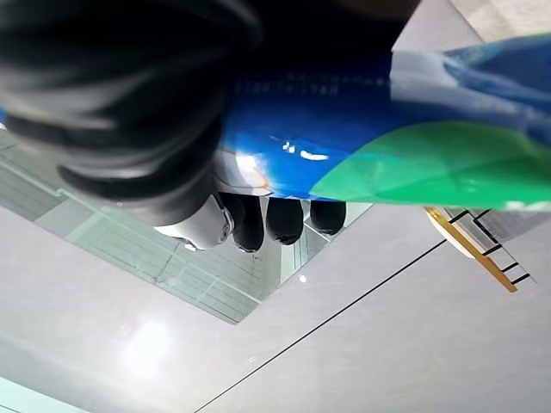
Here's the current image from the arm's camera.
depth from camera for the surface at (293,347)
910 mm.
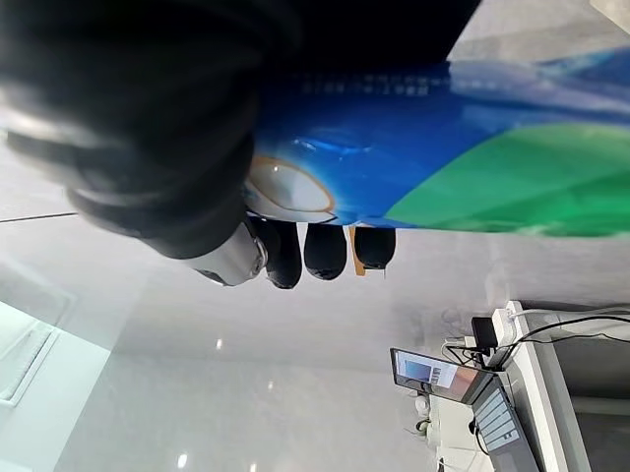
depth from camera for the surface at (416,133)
67 mm.
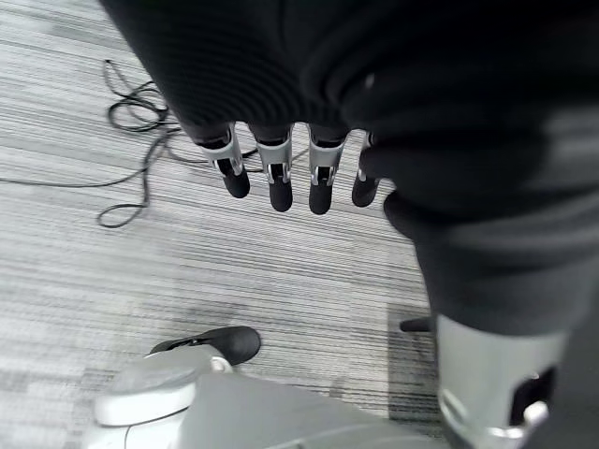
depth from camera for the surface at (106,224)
538 mm.
